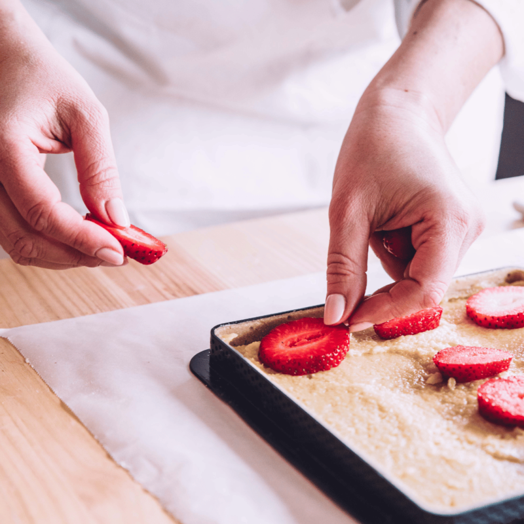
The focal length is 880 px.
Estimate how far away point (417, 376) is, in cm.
45.9
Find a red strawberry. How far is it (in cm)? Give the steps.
Pixel: (304, 346)
Endpoints: (259, 352), (348, 341)
Span in the image = sqrt((348 - 259)**2 + (352 - 341)**2) = 90 px
Real span ~ 4.7 cm
Distance from the camera = focal length * real span / span in the image = 880 * 4.7 / 90 = 46.0 cm
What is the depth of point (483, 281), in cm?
54.5
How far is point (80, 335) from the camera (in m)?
0.507
